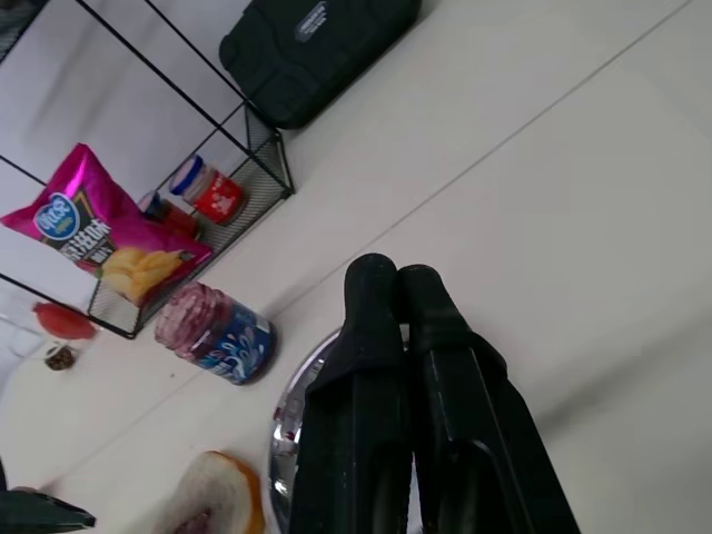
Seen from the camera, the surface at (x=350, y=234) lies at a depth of 14.9 in.
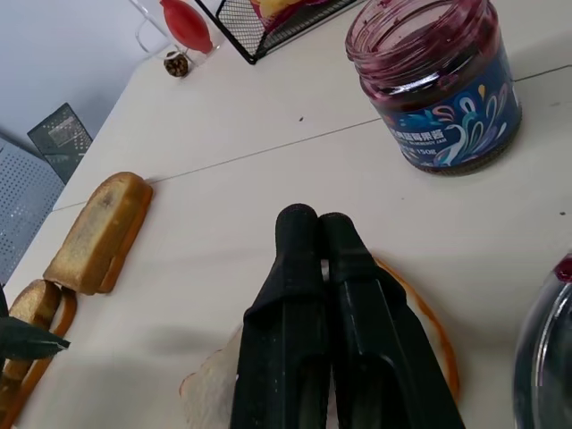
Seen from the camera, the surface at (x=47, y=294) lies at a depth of 14.6 in.
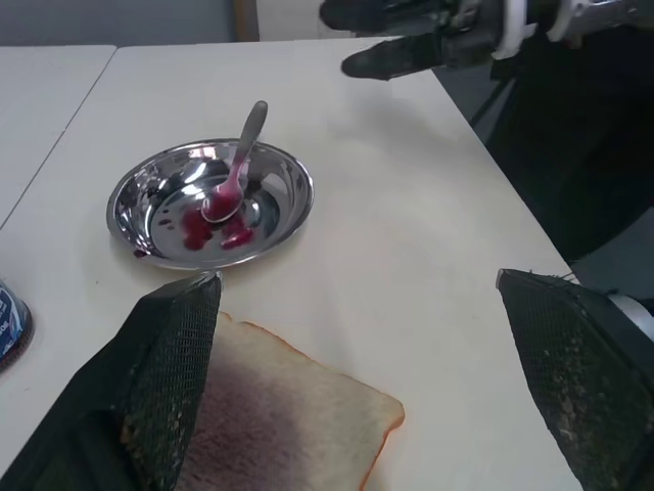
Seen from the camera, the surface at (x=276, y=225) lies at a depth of 11.3 in.
